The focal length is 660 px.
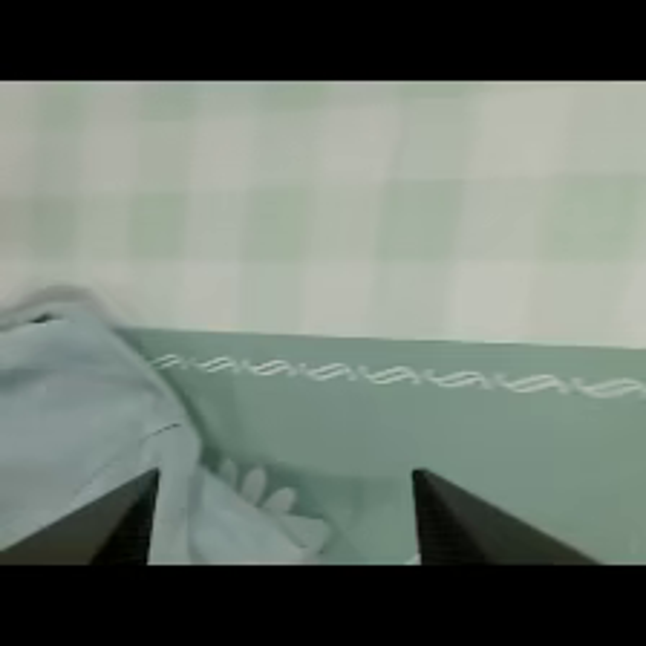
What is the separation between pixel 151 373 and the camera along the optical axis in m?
0.407

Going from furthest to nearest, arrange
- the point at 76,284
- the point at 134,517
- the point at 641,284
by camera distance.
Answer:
the point at 76,284 → the point at 641,284 → the point at 134,517

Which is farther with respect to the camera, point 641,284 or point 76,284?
point 76,284

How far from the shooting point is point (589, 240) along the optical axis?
31.1cm

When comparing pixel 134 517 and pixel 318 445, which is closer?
pixel 134 517

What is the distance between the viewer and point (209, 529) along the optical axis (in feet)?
1.309

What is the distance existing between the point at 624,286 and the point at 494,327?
0.060 meters

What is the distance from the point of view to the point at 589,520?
32.2cm

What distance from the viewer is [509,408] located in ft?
1.092

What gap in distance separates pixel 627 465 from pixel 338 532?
0.152m

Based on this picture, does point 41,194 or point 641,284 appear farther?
point 41,194

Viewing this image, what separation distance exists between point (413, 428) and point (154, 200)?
205mm

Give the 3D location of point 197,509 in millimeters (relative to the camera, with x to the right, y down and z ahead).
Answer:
(-50, 91, 401)

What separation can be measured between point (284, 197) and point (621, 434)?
0.211 metres

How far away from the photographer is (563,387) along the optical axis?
322 mm

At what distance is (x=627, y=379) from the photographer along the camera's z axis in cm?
31.1

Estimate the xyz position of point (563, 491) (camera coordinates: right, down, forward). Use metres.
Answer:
(0.139, 0.065, 0.325)

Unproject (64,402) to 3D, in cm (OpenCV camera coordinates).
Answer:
(-14.3, 2.9, 43.8)

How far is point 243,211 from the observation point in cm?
38.0

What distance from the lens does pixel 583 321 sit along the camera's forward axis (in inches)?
12.44

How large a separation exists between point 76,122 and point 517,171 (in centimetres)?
26.7

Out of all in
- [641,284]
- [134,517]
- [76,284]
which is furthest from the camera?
[76,284]

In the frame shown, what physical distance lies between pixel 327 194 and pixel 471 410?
139 millimetres
